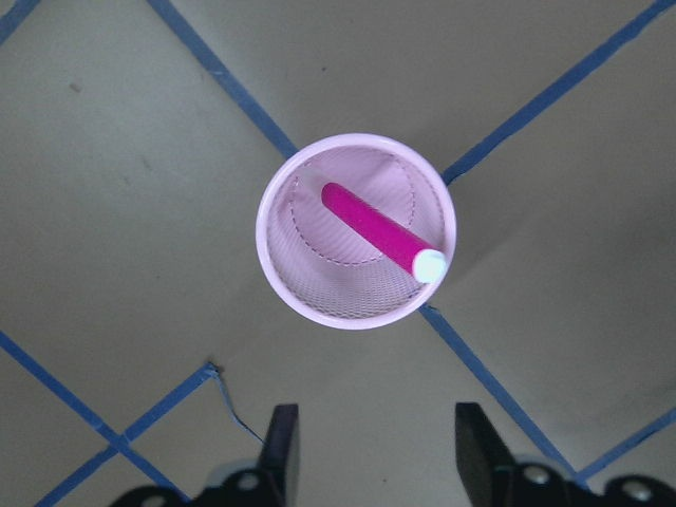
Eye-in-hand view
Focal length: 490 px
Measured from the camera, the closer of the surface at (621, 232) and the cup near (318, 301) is the cup near (318, 301).
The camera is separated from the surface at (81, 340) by 13.5 in.
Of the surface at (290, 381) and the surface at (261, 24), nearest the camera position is the surface at (261, 24).
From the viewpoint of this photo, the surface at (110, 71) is 11.6 in away.
